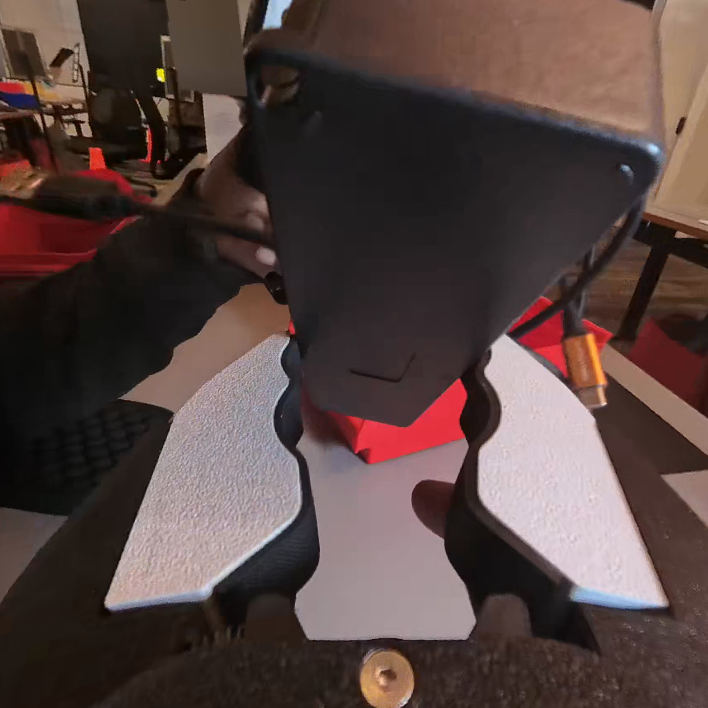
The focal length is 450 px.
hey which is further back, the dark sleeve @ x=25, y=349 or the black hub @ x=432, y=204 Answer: The dark sleeve.
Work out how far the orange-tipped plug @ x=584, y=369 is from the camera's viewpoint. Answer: About 15.9 cm.
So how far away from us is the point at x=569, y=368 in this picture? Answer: About 16.9 cm.
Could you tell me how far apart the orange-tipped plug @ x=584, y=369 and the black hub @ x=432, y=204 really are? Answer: About 12.0 cm.
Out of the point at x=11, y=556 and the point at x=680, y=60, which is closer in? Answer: The point at x=11, y=556.
